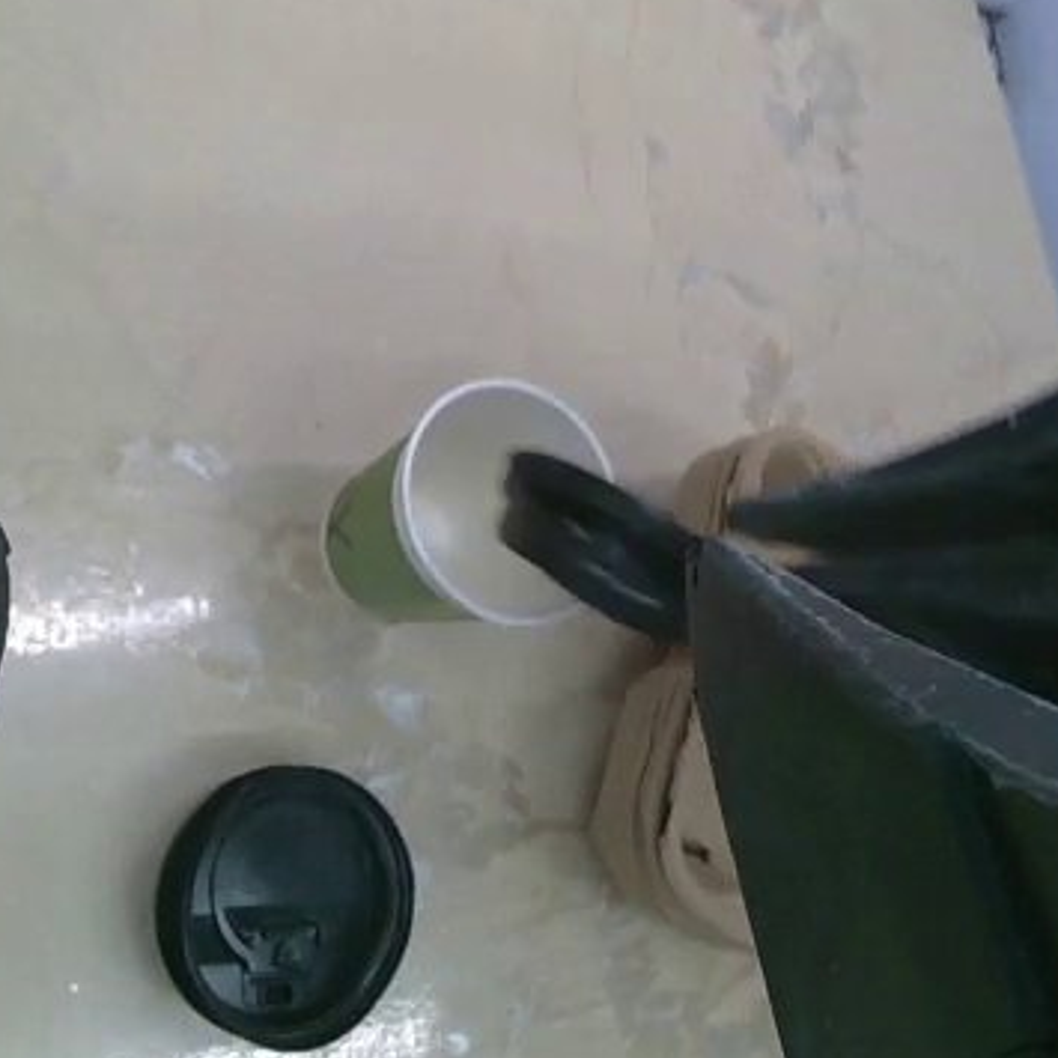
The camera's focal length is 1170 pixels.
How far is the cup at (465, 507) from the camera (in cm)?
40.8
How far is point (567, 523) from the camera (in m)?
0.35
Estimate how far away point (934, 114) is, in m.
0.79
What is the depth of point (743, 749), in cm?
12.4
